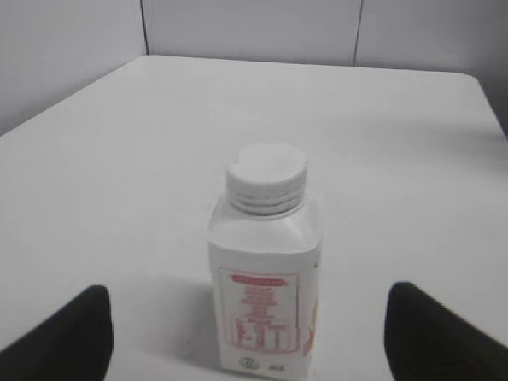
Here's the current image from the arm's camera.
how far in front of the tool tip is the bottle @ x=264, y=283, along the approach
Answer in cm. Answer in JSON. -> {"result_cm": 4.9}
Tell me the distance between the camera and the cap @ x=266, y=177. Answer in cm. Answer in JSON. -> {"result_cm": 16.5}
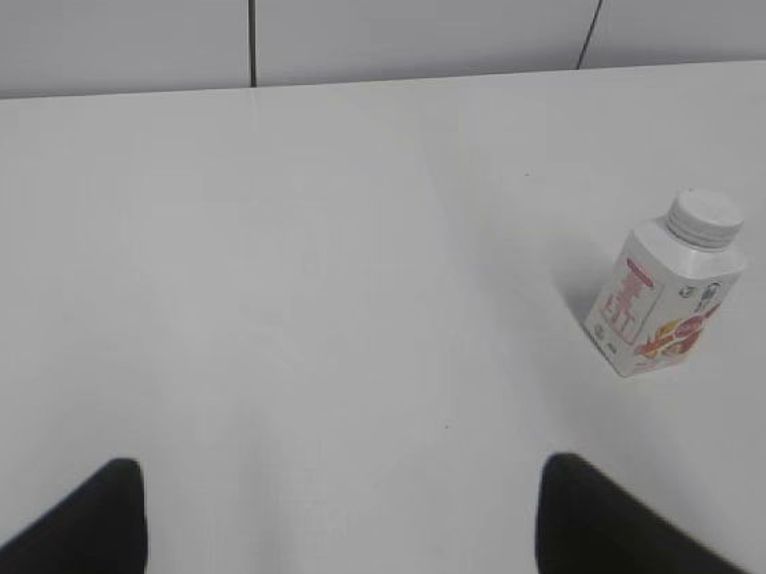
how far in front of the tool tip is the bottle @ x=656, y=309, along the approach
Answer in cm. Answer in JSON. -> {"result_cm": 28.1}
